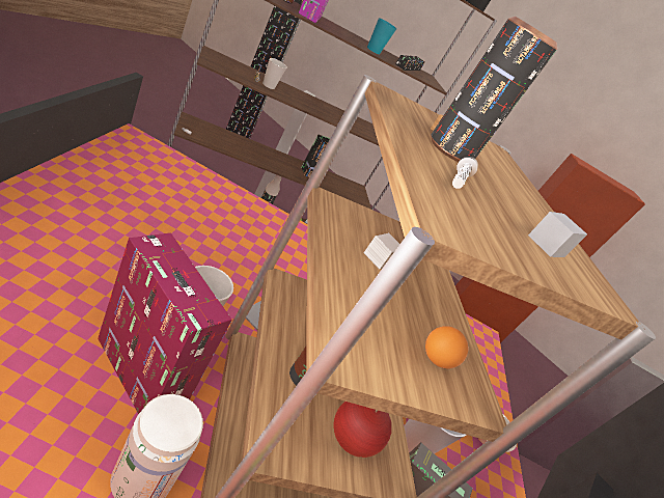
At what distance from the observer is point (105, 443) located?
23.97 inches

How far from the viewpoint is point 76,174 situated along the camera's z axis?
0.968 meters

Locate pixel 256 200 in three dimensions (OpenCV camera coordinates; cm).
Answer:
(-19.7, -12.7, 122.0)

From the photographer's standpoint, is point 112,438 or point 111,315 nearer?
point 112,438

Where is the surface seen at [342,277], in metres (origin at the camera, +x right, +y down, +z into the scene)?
(0.012, 0.032, 0.523)

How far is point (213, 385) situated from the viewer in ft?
2.457

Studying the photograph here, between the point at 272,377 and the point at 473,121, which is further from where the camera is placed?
the point at 272,377

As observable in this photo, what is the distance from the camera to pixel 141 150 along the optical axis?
3.750 feet

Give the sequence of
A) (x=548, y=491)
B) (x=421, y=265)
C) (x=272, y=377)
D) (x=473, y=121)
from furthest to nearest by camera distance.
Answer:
(x=548, y=491)
(x=421, y=265)
(x=272, y=377)
(x=473, y=121)

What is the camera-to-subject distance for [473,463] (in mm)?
478

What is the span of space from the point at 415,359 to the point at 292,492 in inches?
12.96

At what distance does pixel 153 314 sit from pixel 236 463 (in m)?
0.245

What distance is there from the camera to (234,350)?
0.800m

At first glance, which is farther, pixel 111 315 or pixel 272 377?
pixel 111 315

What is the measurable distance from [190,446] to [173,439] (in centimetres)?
2.0

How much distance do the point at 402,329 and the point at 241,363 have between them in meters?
0.379

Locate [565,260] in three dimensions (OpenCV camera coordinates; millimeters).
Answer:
(204, 10, 406)

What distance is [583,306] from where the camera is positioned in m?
0.353

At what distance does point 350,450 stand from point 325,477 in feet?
0.129

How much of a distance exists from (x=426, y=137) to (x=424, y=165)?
0.087 meters

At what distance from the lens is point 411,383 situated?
1.462ft

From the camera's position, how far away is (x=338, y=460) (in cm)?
54.0

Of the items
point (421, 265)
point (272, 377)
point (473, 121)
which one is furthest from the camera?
point (421, 265)
